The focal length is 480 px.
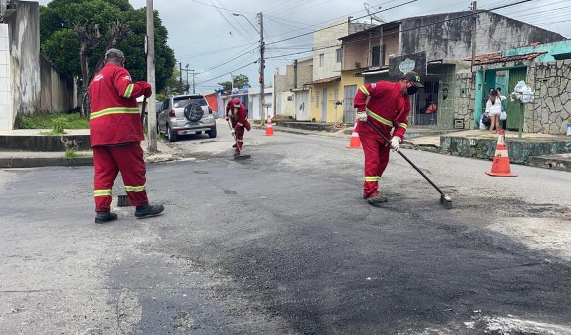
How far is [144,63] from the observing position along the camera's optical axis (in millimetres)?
25312

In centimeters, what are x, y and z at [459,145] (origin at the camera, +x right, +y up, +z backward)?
(459, 58, -1261)

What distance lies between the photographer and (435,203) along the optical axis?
593 centimetres

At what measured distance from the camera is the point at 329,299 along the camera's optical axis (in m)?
3.14

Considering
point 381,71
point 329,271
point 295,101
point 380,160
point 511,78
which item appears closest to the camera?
point 329,271

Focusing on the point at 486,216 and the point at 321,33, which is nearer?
the point at 486,216

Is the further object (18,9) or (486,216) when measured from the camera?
(18,9)

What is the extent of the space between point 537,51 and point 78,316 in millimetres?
18030

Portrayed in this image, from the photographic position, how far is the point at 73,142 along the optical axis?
36.3ft

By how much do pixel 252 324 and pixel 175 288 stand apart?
79 cm

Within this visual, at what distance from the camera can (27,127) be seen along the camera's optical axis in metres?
13.3

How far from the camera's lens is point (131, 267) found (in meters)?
3.83

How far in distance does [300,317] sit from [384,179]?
5118 mm

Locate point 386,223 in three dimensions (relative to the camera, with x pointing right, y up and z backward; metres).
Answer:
(1.05, -0.58, -4.95)

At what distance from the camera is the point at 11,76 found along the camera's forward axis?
41.0 ft

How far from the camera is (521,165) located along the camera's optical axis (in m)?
10.7

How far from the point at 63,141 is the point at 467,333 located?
10.4m

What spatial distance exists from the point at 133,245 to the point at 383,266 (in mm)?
2285

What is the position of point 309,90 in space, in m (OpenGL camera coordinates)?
(1.82, 5.81, -36.25)

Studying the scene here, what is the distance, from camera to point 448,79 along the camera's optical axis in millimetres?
21375

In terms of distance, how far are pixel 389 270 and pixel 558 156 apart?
28.4ft

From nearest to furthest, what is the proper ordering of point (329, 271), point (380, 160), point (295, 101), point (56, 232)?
point (329, 271) → point (56, 232) → point (380, 160) → point (295, 101)

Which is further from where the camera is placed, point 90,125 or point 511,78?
point 511,78
